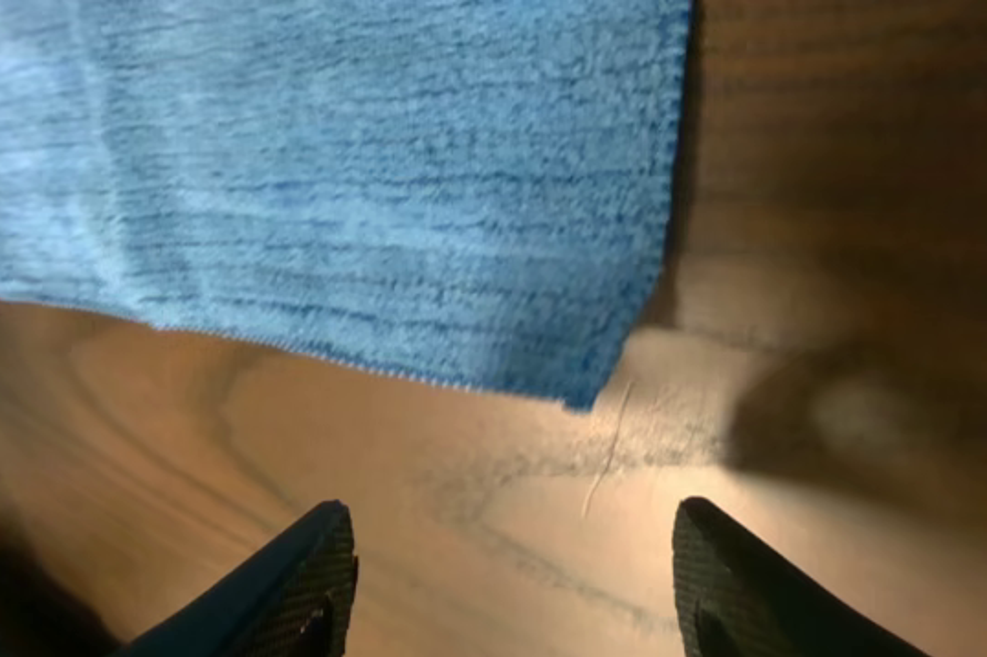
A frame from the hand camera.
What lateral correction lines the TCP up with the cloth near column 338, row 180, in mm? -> Something like 35mm left.
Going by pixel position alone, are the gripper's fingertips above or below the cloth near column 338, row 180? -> The gripper's fingertips appear below the cloth near column 338, row 180 in the camera image.
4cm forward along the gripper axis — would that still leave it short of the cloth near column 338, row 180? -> yes
